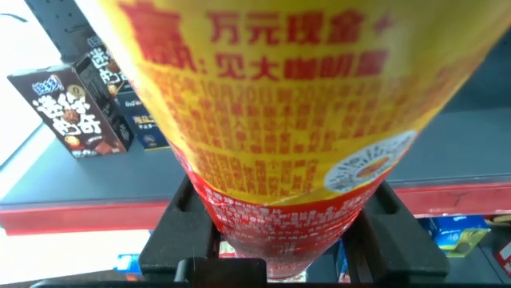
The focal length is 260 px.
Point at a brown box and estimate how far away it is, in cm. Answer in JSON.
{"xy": [65, 91], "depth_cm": 33.6}
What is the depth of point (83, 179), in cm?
38.3
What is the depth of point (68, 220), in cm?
35.5
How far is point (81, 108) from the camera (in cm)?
35.5
